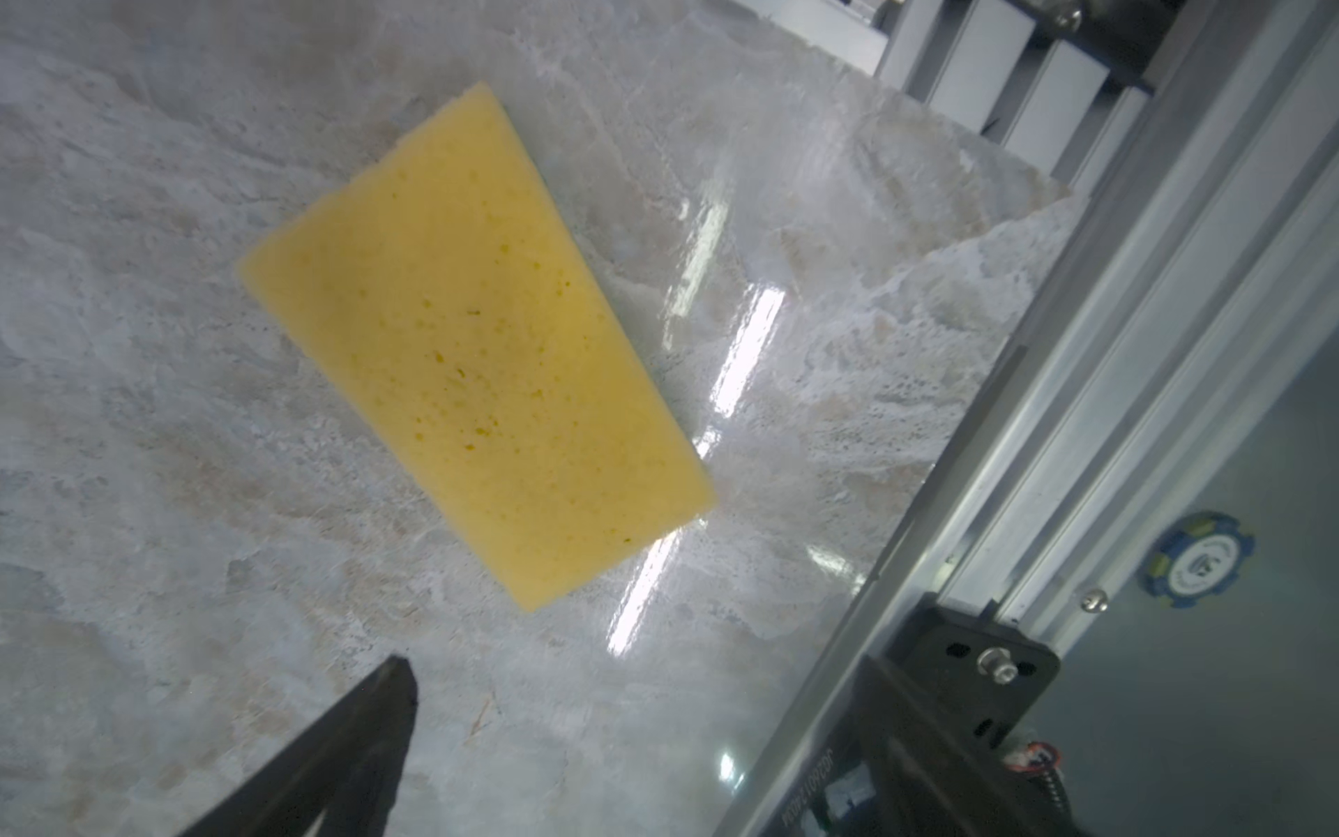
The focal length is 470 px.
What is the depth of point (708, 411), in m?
0.151
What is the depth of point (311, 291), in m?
0.110
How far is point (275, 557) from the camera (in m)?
0.158
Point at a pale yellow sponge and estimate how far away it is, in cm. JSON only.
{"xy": [429, 286], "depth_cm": 11.1}
